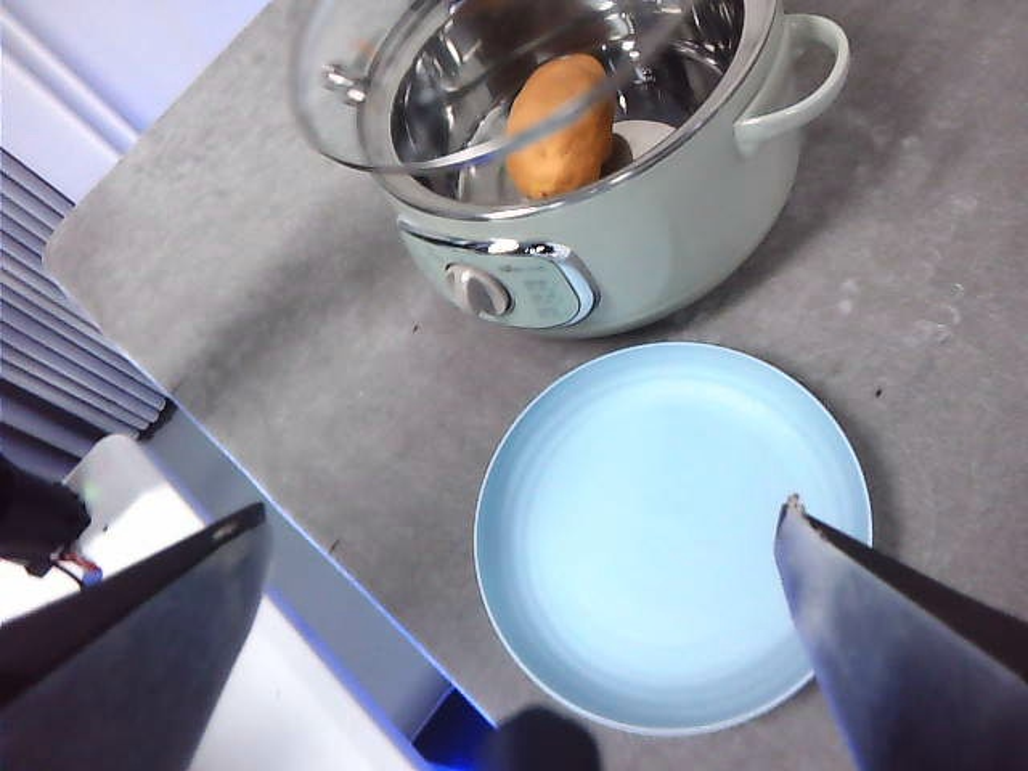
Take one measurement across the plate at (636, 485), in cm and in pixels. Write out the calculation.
Physical size ≈ 20.0 cm
Edge pixels: (586, 716), (744, 356)
Size in the image = sqrt((744 - 586)^2 + (716 - 356)^2) = 393 px
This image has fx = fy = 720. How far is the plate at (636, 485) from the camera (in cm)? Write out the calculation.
Depth = focal length * physical size / size in the image = 720 * 20.0 / 393 = 36.6 cm
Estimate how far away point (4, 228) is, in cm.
132.4
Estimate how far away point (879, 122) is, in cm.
45.1
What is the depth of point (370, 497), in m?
0.469
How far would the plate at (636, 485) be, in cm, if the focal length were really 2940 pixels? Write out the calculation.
Depth = focal length * physical size / size in the image = 2940 * 20.0 / 393 = 149.6 cm
